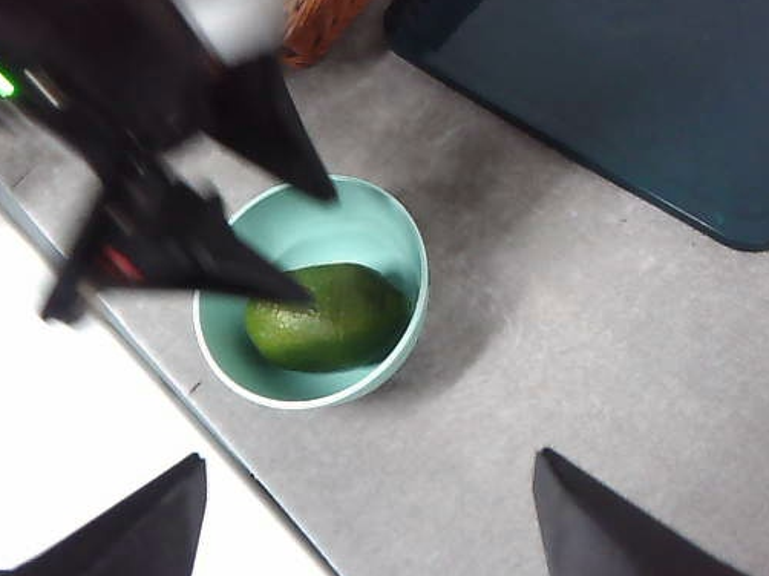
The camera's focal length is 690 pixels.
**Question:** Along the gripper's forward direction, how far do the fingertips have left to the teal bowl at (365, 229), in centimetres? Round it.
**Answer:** 25

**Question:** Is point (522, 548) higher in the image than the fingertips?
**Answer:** no

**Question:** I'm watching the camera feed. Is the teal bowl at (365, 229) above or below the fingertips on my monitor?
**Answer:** above

